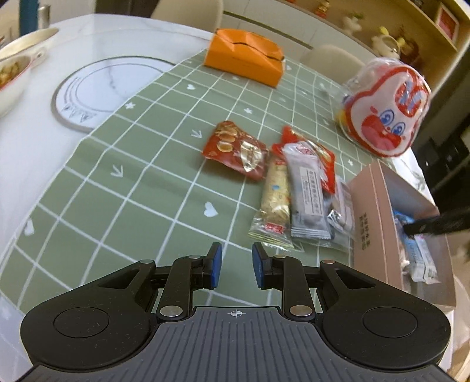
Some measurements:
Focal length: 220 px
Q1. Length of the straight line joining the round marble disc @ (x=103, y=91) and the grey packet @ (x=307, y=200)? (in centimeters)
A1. It comes to 31.6 cm.

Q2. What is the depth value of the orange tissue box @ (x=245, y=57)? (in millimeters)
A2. That's 350 mm.

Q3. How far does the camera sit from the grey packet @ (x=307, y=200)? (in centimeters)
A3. Estimated at 21.7 cm.

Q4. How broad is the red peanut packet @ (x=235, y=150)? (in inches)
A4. Looks like 2.8 in.

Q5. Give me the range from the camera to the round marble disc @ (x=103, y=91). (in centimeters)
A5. Somewhere near 25.8 cm.

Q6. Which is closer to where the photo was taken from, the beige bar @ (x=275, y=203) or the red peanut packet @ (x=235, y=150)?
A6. Closer: the beige bar

